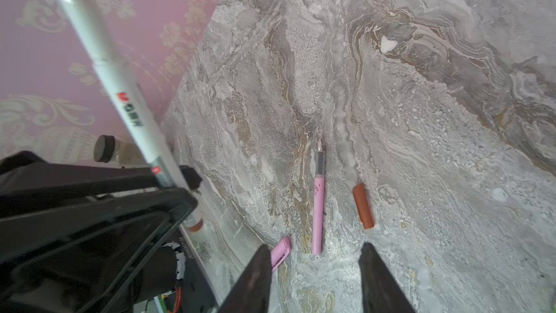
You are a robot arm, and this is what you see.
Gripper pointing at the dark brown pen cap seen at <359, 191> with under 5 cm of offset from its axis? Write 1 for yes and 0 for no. 0
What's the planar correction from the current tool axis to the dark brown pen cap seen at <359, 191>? right 5.0 cm, down 8.6 cm
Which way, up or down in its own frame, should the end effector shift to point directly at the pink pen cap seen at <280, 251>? down
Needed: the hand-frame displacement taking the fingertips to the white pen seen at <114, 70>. left 7.3 cm, up 6.6 cm, forward 2.1 cm
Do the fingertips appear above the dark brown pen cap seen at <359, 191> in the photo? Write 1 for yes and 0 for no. 0
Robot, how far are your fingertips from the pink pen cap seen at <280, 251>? 21.9 cm
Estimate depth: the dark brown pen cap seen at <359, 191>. 25.3 cm
